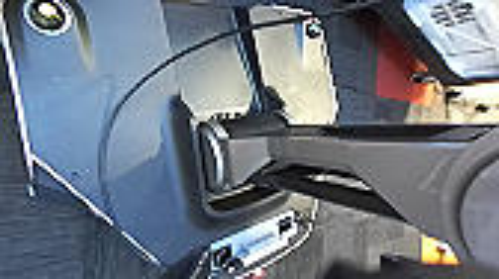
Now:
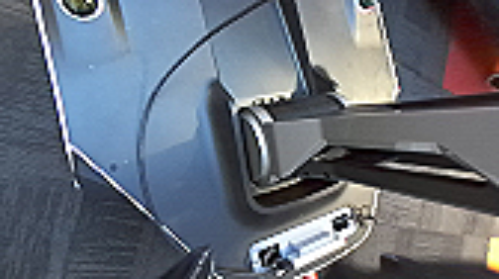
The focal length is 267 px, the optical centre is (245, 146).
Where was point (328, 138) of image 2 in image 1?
[272, 154]
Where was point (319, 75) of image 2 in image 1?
[270, 95]
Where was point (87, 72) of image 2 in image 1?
[51, 84]
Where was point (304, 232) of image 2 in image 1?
[253, 234]
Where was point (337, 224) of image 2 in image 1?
[281, 226]
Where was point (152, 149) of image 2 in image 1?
[114, 158]
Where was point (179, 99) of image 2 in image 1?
[142, 113]
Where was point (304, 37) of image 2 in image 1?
[259, 60]
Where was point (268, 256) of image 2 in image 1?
[221, 256]
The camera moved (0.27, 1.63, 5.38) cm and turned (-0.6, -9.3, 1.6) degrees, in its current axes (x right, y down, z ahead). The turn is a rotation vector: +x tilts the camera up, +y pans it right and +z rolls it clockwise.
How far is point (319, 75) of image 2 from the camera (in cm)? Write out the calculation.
Match in image 1: (270, 95)
Lens distortion: small
Without the rotation = (270, 95) rotated by (0.6, 9.3, -1.6) degrees = (313, 89)
Disparity in y = 89 - 75 = 14 px
Pixels from centre = 89 - 146 = -57 px
Depth = (focal length * move down - pixels from centre * move ahead) / disparity = (267 * 1.63 - (-57) * 5.38) / 14 = (435.21 - (-306.66)) / 14 = 741.87 / 14 = 53.0 cm
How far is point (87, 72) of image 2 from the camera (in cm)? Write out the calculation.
Match in image 1: (51, 84)
Lens distortion: small
Without the rotation = (51, 84) rotated by (0.6, 9.3, -1.6) degrees = (109, 91)
Disparity in x = 109 - 87 = 22 px
Pixels from centre = 109 - 245 = -136 px
Depth = (focal length * move right - pixels from centre * move ahead) / disparity = (267 * 0.27 - (-136) * 5.38) / 22 = (72.09 - (-731.68)) / 22 = 803.77 / 22 = 36.5 cm
